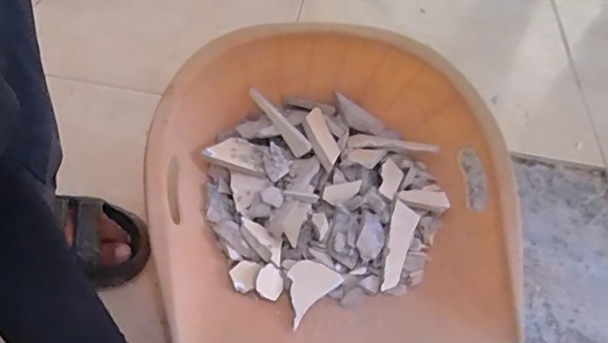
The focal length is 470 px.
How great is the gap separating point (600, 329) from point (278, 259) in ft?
1.237

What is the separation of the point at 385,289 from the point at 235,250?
0.590ft

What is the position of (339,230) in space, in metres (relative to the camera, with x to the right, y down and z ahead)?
(0.043, 0.072, 0.576)

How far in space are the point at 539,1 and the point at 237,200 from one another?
0.777 metres

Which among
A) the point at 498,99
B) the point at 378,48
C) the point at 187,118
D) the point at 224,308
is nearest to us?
the point at 224,308

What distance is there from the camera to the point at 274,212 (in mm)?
570

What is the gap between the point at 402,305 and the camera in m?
0.550

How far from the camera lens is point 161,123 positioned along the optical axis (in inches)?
21.40

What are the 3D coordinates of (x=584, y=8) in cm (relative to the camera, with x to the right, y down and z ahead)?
(58.8, -34.3, 106.1)

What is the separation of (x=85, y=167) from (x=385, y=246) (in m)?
0.429

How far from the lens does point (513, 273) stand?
547mm

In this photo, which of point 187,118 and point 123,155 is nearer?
point 187,118

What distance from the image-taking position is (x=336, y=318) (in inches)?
21.09

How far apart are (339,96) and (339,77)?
1.11 inches

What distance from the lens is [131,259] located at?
1.744ft

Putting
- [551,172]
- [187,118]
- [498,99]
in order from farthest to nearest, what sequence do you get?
[498,99] → [551,172] → [187,118]

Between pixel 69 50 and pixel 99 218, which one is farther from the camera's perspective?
pixel 69 50

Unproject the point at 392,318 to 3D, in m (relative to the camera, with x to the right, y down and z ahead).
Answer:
(0.099, 0.165, 0.538)

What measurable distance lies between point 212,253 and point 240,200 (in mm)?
77

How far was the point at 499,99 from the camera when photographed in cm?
81.5

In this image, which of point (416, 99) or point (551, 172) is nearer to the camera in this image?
point (416, 99)

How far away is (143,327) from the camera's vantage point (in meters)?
0.501

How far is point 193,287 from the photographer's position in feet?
1.695
